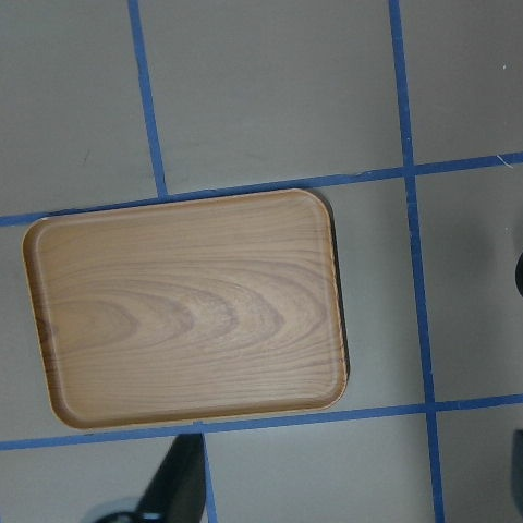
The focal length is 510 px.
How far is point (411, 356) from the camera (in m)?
0.514
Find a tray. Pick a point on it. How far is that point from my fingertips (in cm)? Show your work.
Where the fingertips would meet: pixel (354, 444), depth: about 16.0 cm
Tray: pixel (190, 309), depth: about 51.6 cm
Forward = object depth - fingertip depth = 51.6 - 16.0 = 35.6 cm
Right of the fingertips: about -14.0 cm
Down from the fingertips: about -1.0 cm
Total distance = sqrt(forward^2 + right^2 + down^2) = sqrt(35.6^2 + (-14.0)^2 + (-1.0)^2) = 38.3 cm
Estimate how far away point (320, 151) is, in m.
0.491
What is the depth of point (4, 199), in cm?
51.0
